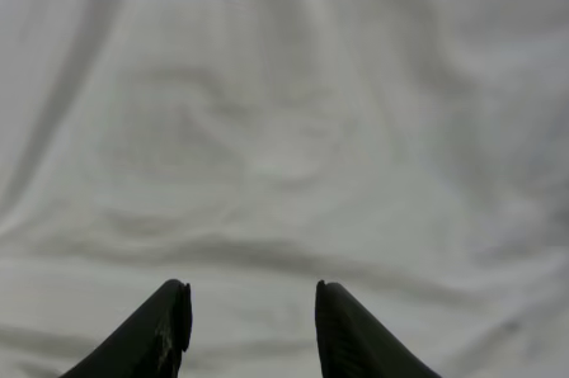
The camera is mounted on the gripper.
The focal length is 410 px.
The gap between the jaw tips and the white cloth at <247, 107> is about 0.094 metres.
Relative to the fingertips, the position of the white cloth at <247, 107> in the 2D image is higher.
